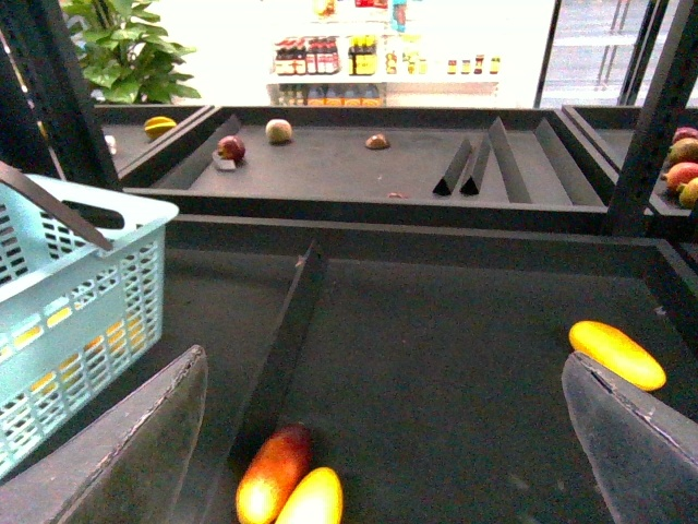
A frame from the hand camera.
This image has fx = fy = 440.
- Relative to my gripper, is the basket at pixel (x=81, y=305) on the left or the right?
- left
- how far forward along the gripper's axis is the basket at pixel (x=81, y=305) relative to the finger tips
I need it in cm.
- 27.2 cm
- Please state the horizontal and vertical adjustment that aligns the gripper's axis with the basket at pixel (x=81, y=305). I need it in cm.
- left 27.2 cm, down 17.5 cm
